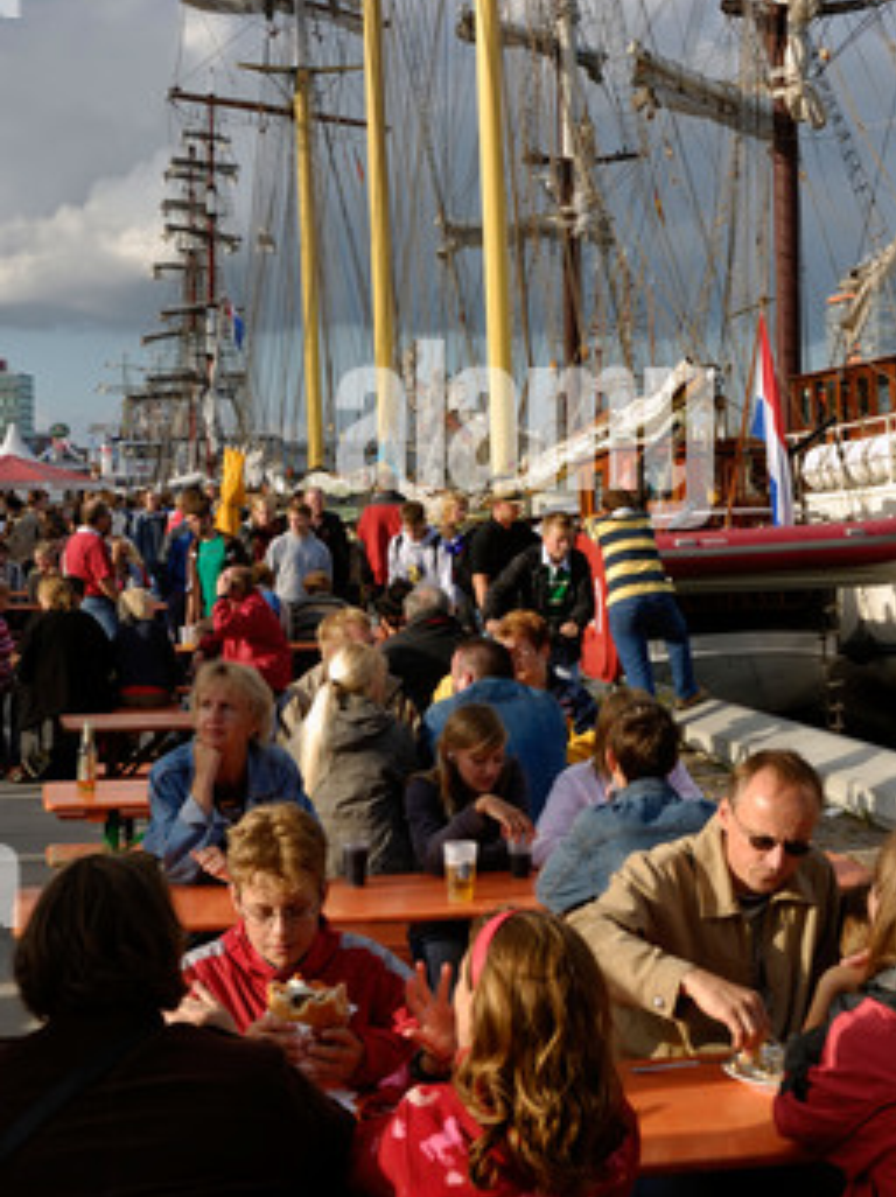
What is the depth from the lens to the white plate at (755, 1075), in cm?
327.4
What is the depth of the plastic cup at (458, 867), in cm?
473.0
